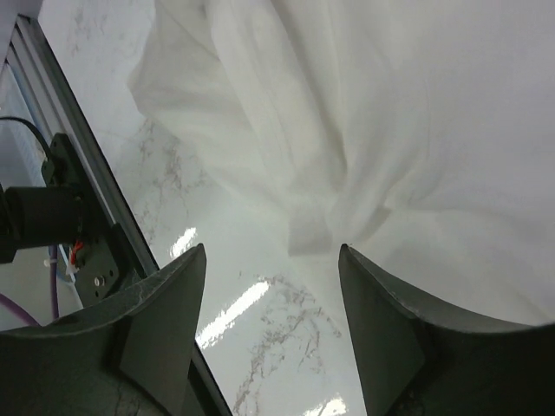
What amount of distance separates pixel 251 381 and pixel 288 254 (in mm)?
104

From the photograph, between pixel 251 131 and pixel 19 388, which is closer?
pixel 19 388

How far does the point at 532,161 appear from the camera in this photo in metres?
0.144

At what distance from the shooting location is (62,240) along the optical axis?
1.126 ft

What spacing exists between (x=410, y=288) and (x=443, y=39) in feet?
0.427

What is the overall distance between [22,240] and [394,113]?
1.095 ft

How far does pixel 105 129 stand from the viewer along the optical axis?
13.75 inches

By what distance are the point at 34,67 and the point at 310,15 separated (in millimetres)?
424

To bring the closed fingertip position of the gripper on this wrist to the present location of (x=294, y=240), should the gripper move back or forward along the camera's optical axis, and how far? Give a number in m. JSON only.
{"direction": "forward", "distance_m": 0.061}

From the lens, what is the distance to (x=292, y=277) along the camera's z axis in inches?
8.70

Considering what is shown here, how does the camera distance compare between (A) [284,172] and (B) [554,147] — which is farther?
(A) [284,172]

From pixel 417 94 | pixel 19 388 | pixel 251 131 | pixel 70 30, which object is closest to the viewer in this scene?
pixel 19 388

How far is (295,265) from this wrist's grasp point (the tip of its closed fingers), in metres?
0.073

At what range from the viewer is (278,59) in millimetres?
193

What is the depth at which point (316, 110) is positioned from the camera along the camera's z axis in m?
0.192

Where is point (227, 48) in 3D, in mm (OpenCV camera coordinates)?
(-29, -96, 202)

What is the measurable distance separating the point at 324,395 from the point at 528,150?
0.176 metres

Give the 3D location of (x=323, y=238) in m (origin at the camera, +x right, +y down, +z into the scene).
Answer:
(0.028, 0.018, 0.202)

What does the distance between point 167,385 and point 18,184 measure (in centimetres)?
52.8

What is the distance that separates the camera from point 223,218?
0.256 m

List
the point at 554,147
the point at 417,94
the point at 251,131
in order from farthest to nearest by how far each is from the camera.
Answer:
1. the point at 251,131
2. the point at 417,94
3. the point at 554,147

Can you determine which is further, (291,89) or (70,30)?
(70,30)

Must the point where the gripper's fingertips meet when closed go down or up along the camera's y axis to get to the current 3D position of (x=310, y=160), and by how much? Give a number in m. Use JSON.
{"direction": "up", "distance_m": 0.048}

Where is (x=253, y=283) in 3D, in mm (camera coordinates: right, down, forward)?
(-16, 53, 241)

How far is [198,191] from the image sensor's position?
10.67 inches

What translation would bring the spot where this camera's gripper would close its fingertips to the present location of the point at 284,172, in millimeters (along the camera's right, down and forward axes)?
(7, -43, 55)

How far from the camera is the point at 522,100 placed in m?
0.145
